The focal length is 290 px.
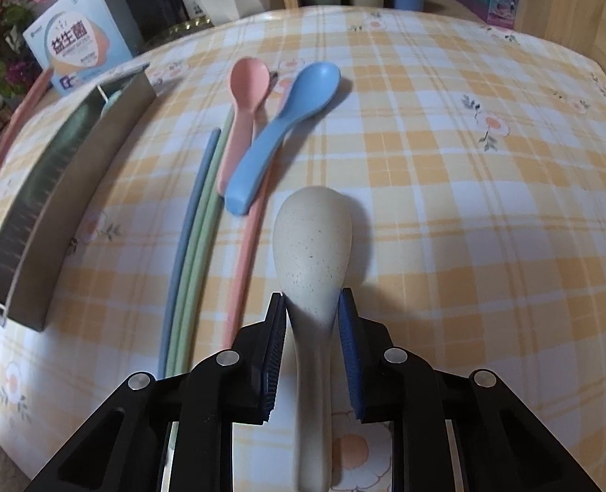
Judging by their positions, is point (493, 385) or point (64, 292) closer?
point (493, 385)

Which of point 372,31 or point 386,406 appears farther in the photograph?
point 372,31

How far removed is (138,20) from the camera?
1.416 feet

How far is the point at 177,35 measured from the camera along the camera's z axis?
46.6 cm

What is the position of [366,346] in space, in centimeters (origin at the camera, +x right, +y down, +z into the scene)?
(2.0, 3.1, 8.5)

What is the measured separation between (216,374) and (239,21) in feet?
1.494

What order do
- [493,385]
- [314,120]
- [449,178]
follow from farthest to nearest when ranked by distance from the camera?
[314,120] → [449,178] → [493,385]

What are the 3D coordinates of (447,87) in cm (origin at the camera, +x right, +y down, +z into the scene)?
(12.6, -13.7, 20.5)

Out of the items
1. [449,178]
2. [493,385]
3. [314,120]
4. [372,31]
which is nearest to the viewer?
[493,385]

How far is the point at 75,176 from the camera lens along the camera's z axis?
0.181 metres

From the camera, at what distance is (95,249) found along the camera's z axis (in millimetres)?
177

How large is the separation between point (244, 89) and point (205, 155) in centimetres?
7.5

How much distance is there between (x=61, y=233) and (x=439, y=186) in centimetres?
27.4

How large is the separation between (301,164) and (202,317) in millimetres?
110

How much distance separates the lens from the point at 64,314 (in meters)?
0.155

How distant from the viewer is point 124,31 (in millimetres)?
391

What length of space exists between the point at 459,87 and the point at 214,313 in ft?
0.853

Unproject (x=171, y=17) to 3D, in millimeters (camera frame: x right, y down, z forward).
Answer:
(-317, -532, 480)

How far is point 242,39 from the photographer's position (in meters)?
0.305

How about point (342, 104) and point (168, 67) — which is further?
point (168, 67)

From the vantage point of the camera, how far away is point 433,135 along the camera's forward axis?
177mm

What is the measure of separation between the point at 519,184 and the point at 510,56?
0.789 feet

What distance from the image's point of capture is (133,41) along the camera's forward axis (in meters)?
0.431
